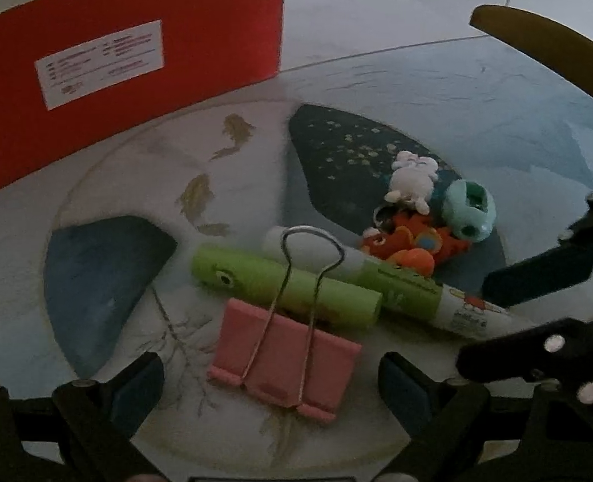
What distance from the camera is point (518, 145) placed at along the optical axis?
0.28 metres

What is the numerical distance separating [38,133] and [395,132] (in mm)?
226

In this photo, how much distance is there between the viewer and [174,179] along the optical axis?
0.23m

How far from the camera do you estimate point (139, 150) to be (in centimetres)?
24.5

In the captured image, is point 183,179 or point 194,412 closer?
point 194,412

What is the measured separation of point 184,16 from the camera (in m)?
0.23

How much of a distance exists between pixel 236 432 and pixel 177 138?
0.18 metres

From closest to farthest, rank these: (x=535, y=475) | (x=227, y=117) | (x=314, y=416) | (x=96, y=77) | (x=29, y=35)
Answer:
(x=535, y=475), (x=314, y=416), (x=29, y=35), (x=96, y=77), (x=227, y=117)

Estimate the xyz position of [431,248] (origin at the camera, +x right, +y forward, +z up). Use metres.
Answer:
(0.061, 0.186, -0.003)

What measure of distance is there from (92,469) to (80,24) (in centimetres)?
21.7

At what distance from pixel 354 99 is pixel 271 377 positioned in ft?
0.74

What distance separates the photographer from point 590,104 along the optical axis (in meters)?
0.37

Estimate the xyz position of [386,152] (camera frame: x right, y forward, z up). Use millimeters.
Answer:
(56, 258, 55)

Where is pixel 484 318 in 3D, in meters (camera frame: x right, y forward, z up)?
(0.075, 0.157, -0.030)

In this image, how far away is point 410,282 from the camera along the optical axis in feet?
0.53

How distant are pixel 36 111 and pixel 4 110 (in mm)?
20

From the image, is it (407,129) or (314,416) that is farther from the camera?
(407,129)

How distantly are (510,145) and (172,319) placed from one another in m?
0.26

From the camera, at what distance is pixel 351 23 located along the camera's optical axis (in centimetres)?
42.0

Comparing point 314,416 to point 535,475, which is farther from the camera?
point 314,416

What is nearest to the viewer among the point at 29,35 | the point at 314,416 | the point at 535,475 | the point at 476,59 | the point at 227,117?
the point at 535,475

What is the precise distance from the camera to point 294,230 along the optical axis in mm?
177

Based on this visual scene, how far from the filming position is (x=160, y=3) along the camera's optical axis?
21.0 centimetres
